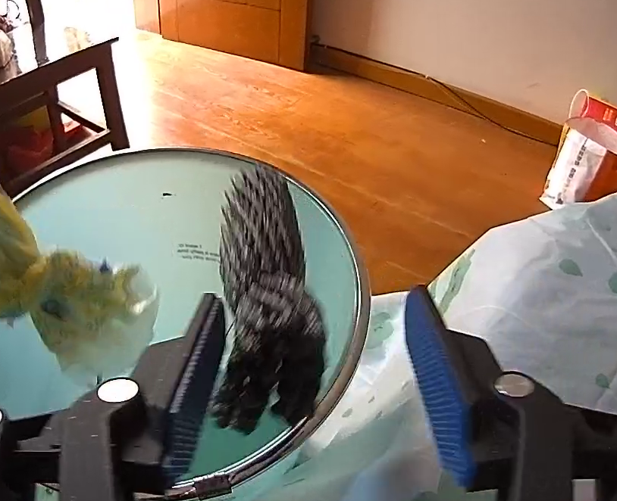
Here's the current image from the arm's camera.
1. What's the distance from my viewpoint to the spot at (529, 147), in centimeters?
145.8 centimeters
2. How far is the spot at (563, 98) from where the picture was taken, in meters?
1.394 meters
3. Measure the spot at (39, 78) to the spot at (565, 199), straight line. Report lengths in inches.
53.2 inches
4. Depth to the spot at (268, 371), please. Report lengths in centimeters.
15.3 centimeters
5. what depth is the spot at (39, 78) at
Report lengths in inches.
30.2 inches
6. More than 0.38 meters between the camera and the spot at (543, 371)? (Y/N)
N
